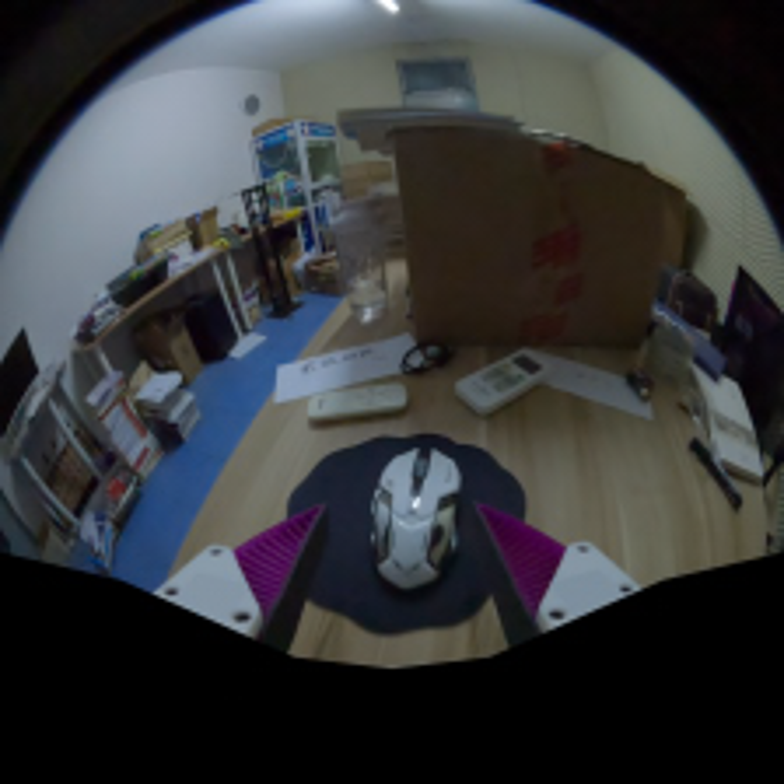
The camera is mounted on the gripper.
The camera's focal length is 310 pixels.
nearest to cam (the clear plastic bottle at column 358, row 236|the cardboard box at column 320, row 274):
clear plastic bottle
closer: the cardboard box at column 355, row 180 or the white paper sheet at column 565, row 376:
white paper sheet
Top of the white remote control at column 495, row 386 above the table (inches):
0.7
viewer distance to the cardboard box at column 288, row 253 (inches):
103.9
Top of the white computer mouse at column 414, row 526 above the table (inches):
1.8
